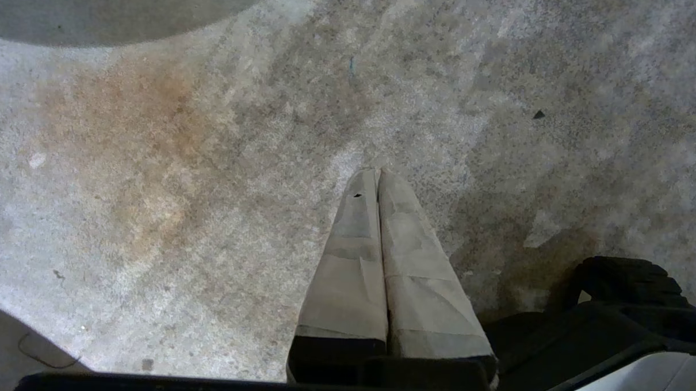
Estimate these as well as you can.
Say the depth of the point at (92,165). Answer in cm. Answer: About 51 cm
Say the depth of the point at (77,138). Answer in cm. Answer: About 50 cm
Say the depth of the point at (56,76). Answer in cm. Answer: About 48 cm
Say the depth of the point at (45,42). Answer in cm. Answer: About 48 cm
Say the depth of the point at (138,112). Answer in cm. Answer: About 49 cm
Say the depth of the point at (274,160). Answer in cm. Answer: About 50 cm
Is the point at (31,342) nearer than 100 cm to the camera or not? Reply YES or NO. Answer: YES
